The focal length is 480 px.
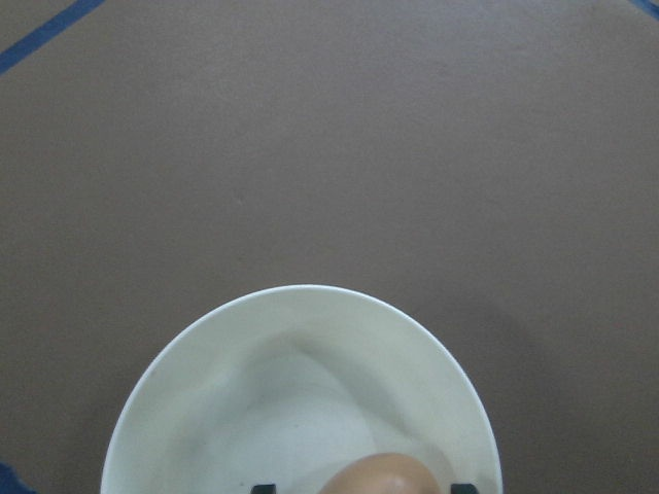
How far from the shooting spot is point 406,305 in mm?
210

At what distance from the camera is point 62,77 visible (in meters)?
0.23

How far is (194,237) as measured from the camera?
21.1 centimetres

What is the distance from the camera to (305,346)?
195 mm

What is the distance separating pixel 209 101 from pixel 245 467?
0.546 ft

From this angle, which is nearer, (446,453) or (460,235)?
(446,453)

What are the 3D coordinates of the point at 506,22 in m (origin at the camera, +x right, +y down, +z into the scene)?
(0.098, -0.127, 0.267)

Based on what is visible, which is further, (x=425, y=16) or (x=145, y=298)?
(x=425, y=16)

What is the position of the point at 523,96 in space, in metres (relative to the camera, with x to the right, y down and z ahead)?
(0.101, -0.080, 0.250)

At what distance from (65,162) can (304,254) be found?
0.381 feet

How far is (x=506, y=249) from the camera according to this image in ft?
0.73

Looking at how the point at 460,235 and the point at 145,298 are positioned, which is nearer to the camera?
the point at 145,298

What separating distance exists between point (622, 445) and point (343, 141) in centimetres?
18.0

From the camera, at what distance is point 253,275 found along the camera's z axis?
20.8 cm

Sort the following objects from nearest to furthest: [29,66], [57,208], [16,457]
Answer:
1. [16,457]
2. [57,208]
3. [29,66]

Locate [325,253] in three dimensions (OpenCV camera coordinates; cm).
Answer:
(-0.2, 0.2, 21.4)

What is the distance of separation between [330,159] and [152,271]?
9.5 cm

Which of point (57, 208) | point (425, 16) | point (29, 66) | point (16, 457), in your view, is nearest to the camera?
point (16, 457)

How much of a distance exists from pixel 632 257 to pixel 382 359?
5.24 inches

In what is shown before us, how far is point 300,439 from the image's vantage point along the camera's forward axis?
0.632ft

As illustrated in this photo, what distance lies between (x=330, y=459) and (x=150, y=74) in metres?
0.20

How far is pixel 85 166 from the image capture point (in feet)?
0.71

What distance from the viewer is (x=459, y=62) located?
25.4 cm
